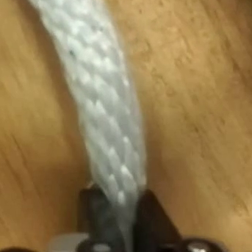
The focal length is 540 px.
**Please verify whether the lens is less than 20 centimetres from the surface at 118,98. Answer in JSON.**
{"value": true}

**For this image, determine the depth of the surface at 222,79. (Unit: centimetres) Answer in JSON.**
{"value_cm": 17.7}

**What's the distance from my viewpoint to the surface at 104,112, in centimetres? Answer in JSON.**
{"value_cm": 15.3}

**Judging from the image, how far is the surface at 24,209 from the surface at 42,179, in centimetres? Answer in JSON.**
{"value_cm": 1.2}

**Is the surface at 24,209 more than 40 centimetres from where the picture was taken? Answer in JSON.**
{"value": false}

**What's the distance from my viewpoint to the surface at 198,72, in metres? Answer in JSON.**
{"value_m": 0.175}

